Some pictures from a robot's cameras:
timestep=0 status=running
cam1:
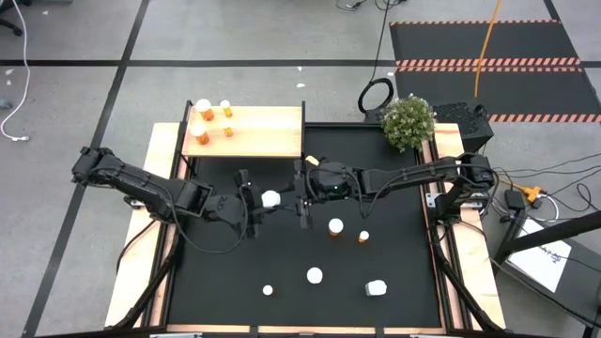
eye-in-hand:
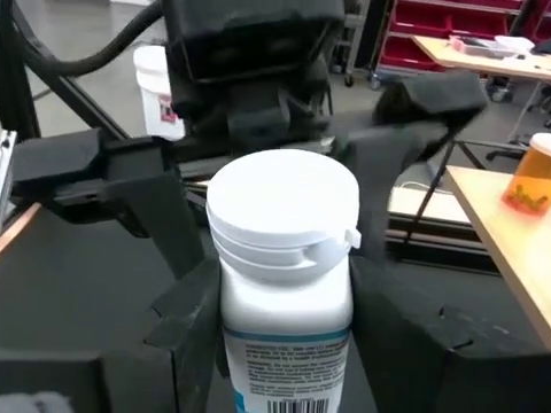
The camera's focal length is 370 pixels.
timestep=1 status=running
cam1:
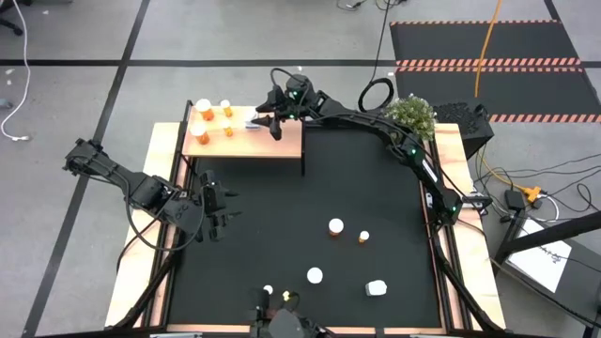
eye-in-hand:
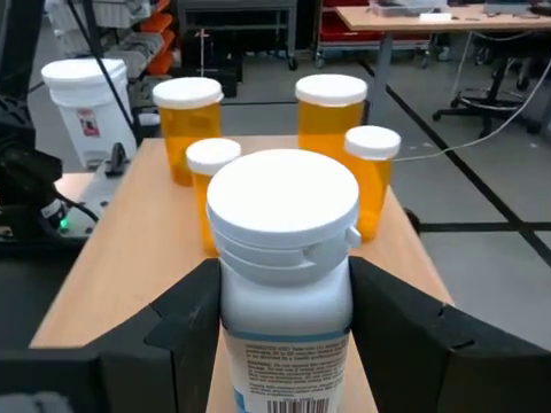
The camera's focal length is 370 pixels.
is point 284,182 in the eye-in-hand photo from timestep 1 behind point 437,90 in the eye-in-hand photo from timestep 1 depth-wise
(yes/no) no
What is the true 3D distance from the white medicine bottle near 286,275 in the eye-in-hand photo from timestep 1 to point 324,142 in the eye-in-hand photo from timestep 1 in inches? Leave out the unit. 6.7
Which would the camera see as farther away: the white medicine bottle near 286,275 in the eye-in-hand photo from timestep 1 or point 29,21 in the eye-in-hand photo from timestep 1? point 29,21 in the eye-in-hand photo from timestep 1
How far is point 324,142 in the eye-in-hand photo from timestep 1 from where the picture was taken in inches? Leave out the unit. 9.7
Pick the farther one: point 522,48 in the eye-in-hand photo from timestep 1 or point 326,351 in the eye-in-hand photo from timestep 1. point 522,48 in the eye-in-hand photo from timestep 1
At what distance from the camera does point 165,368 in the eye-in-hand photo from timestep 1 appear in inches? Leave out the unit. 2.1
